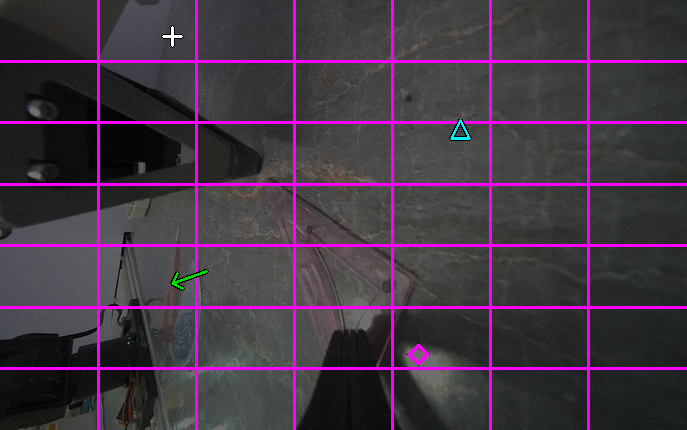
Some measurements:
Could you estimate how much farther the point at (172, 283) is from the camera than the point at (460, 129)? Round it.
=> 21 centimetres.
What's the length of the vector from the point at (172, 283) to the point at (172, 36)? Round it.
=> 40 centimetres.
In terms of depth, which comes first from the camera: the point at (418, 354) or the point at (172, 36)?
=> The point at (418, 354).
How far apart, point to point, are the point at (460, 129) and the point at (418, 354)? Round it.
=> 8 centimetres.
